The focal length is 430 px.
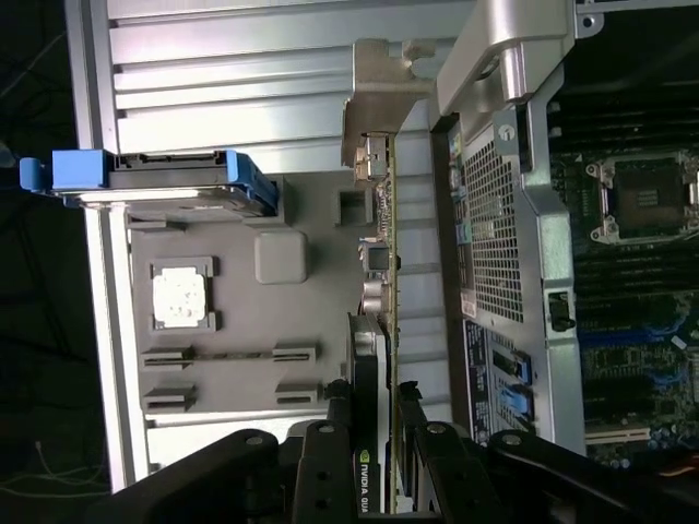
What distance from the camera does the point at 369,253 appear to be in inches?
6.25

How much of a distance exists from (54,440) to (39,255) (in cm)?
53.7

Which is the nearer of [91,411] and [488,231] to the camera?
[488,231]

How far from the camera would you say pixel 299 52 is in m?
0.379

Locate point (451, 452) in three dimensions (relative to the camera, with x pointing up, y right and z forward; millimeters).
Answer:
(-42, 23, 96)

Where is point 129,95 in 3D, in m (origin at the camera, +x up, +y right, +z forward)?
(0.154, -0.196, 0.382)

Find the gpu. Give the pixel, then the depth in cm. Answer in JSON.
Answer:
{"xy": [381, 317], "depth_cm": 15.7}

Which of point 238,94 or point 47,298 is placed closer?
point 238,94

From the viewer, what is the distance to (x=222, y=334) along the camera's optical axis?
37.7 cm

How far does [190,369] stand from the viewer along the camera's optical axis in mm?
377

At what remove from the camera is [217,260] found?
376mm

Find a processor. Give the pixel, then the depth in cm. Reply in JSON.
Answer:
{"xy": [180, 298], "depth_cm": 36.0}

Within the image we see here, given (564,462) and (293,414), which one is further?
(293,414)

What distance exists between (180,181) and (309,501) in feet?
0.630

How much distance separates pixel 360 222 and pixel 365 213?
1.1cm

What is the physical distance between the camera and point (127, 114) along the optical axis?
383 millimetres

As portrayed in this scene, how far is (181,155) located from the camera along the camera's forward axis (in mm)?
227

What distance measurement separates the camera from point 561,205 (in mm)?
218

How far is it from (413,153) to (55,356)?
50.33 inches
